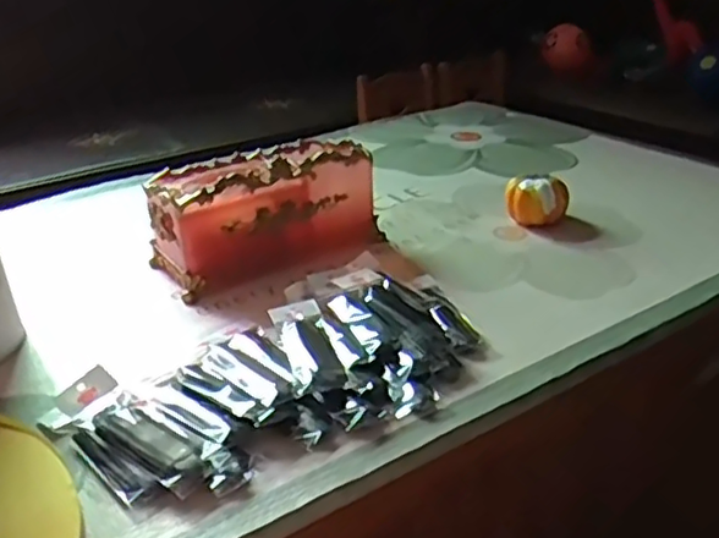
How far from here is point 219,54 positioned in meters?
2.080

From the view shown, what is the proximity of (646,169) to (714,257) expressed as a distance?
6.74 inches

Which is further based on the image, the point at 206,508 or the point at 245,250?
the point at 245,250

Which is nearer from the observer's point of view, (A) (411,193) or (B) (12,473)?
(B) (12,473)

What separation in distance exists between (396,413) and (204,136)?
1.746 meters

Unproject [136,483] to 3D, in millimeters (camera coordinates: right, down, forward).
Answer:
(-168, 162, 554)

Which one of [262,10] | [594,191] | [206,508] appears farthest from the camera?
[262,10]

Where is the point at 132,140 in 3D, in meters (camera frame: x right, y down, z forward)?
(-0.600, -0.341, 1.945)

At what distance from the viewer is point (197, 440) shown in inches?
22.85

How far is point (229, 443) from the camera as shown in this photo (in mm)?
584

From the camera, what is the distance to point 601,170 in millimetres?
1195

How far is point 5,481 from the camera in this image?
567 millimetres

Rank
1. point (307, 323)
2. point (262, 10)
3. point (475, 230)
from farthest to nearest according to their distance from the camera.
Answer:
point (262, 10), point (475, 230), point (307, 323)

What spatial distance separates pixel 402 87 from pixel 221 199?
1.222 meters

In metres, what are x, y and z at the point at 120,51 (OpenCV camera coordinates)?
(-0.679, -0.617, 2.090)

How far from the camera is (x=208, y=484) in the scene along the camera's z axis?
21.78 inches

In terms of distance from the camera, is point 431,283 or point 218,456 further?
point 431,283

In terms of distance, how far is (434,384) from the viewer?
0.663m

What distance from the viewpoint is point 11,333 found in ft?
2.436

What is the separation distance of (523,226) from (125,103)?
156.2cm

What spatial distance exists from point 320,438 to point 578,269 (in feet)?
1.252

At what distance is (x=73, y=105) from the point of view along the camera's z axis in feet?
7.071

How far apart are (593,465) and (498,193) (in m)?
0.574
